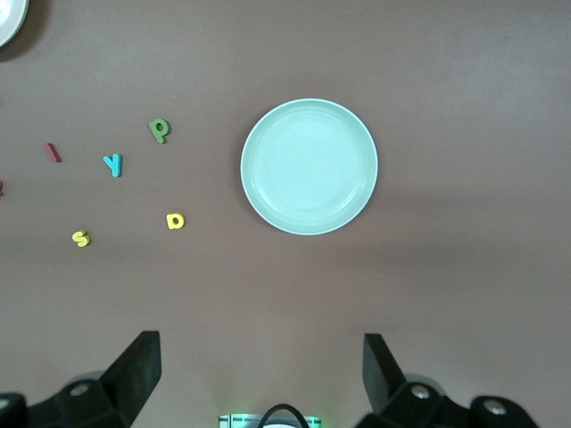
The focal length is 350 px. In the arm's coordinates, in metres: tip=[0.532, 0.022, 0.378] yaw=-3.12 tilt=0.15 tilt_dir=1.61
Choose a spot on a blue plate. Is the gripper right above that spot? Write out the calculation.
Blue plate: at (310, 165)
Spot straight below the gripper: (277, 190)
Offset right in the picture ≈ 0.050 m
Offset up in the picture ≈ 0.038 m
Picture right, in the arm's axes = (cos(yaw), sin(yaw)) = (cos(-3.12), sin(-3.12)) = (-1.000, -0.022)
Picture up, in the arm's axes = (-sin(yaw), cos(yaw)) = (0.022, -1.000)
Move = offset right × picture right + offset up × picture up = 0.050 × (-1.000, -0.022) + 0.038 × (0.022, -1.000) = (-0.049, -0.039) m
New position = tip + move = (0.532, 0.022) + (-0.049, -0.039) = (0.483, -0.017) m
Length of the move = √((-0.049)² + (-0.039)²) = 0.063 m
Lined up (within 0.02 m)? 0.063 ≥ 0.02, so no
